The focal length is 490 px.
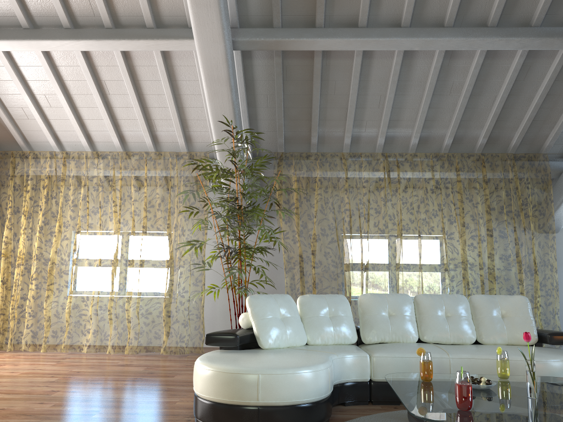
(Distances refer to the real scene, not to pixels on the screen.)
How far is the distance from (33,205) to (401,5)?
44.8 ft

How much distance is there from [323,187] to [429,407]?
10.4 m

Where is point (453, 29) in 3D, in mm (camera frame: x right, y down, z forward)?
(1704, -1796, 4819)

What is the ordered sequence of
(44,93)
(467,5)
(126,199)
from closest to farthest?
(467,5), (44,93), (126,199)

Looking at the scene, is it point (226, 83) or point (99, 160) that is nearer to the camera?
point (226, 83)

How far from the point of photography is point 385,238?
11.7 meters

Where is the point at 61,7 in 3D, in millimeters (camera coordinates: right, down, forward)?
(-2157, -1995, 4787)

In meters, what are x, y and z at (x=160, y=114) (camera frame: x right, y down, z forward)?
(-1.49, -1.19, 6.00)

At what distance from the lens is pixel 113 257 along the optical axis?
20039 mm

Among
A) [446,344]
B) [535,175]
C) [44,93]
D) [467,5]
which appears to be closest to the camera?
[446,344]

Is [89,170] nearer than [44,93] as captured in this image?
No

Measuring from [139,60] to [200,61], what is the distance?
3.56 feet

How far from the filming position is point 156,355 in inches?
232

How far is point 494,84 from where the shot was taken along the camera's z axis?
551 centimetres

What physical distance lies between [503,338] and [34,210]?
1455 centimetres

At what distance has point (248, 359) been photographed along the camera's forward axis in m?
3.12

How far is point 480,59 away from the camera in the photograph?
16.9ft

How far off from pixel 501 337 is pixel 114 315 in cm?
1158

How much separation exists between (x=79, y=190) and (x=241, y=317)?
41.1ft

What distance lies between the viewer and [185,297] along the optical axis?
13.0m

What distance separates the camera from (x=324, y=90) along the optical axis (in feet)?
18.5

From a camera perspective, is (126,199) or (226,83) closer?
(226,83)

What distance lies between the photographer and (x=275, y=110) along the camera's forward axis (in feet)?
19.4
